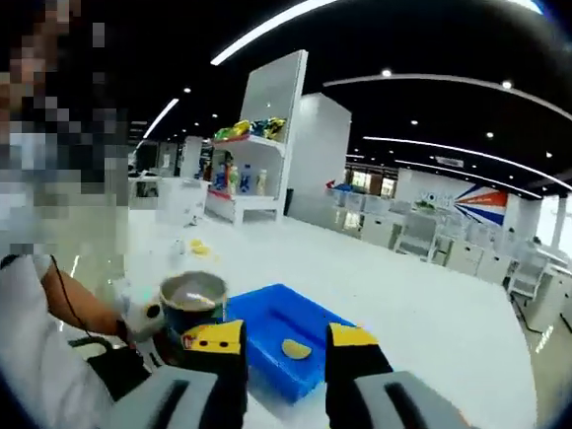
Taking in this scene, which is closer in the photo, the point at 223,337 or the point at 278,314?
the point at 223,337

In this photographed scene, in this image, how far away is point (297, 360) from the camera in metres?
0.302

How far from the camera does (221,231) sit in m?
1.041

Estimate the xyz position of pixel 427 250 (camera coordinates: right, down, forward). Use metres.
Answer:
(1.567, 0.377, 1.892)

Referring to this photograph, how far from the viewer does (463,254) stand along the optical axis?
1.601 meters

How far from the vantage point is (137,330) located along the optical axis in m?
0.186

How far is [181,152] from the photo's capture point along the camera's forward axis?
579.7 cm

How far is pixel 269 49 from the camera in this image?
87.95 inches

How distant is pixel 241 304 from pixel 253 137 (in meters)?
1.020

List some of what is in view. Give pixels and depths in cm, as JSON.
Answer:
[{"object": "white worktop", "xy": [426, 321], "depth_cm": 41.5}, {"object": "blue box", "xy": [283, 346], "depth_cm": 32.8}]

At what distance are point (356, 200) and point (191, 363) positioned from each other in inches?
110.56

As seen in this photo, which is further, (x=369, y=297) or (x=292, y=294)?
(x=369, y=297)

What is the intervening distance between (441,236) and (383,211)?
0.862 meters

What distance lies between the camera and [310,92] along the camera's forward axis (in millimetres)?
3211

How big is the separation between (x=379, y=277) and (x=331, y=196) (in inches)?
90.57

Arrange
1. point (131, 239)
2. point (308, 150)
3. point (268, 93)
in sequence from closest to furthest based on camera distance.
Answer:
1. point (131, 239)
2. point (268, 93)
3. point (308, 150)

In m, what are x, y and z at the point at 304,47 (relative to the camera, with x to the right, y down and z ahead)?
(0.232, -2.255, 2.125)

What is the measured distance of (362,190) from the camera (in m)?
2.752
